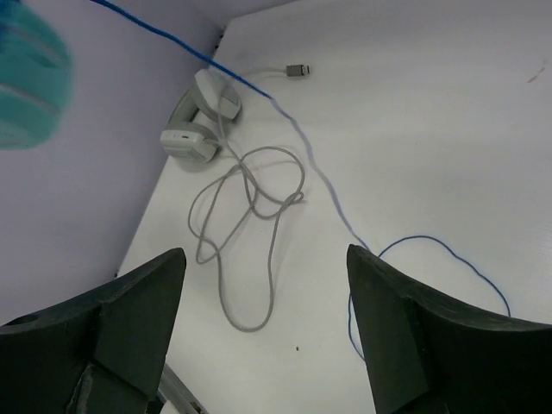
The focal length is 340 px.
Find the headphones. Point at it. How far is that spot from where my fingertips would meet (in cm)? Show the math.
Where the fingertips would meet: at (265, 253), depth ≈ 14.9 cm
Headphones: at (186, 140), depth ≈ 58.8 cm
Ahead = object depth - fingertip depth = 58.8 - 14.9 = 43.9 cm
Right of the fingertips ≈ -15.2 cm
Down from the fingertips ≈ -13.9 cm
Distance = sqrt(ahead^2 + right^2 + down^2) = sqrt(43.9^2 + (-15.2)^2 + (-13.9)^2) = 48.5 cm
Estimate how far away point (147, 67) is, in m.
0.768
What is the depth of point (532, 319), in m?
0.279
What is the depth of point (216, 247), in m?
0.565
